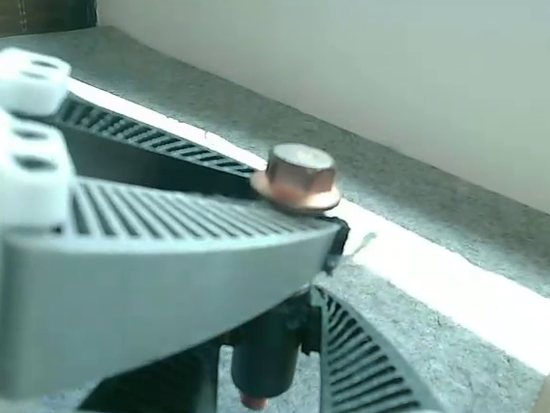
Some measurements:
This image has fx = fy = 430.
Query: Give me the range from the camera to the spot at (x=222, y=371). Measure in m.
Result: 0.237m
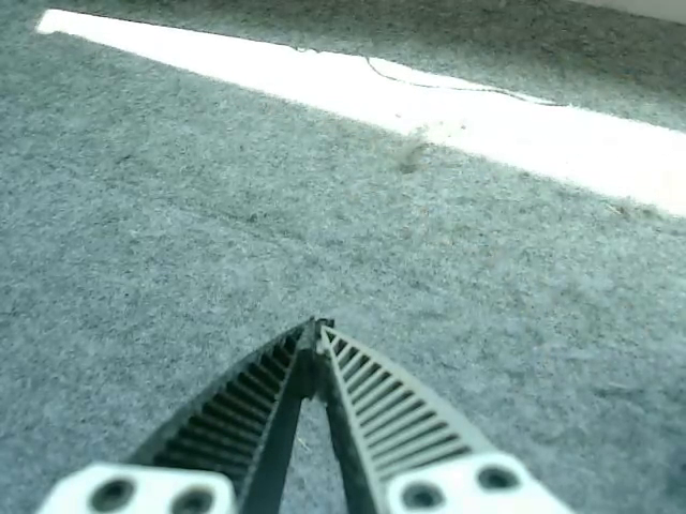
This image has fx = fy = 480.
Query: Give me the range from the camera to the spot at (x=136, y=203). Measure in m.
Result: 0.261m
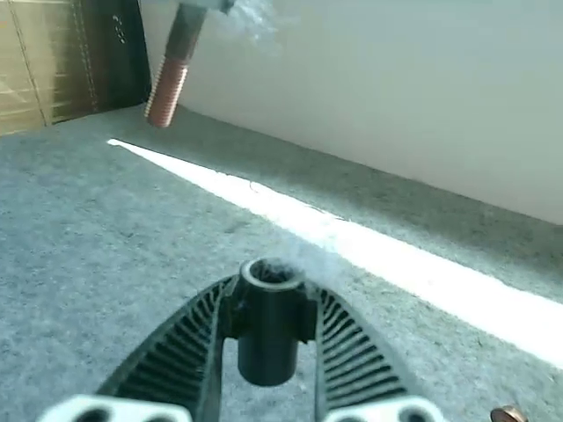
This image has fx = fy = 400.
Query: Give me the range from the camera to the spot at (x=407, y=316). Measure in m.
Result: 0.298m
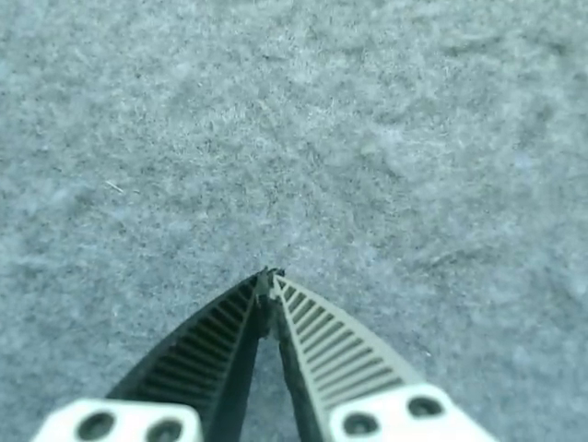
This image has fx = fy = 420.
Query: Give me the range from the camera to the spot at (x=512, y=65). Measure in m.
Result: 0.149m
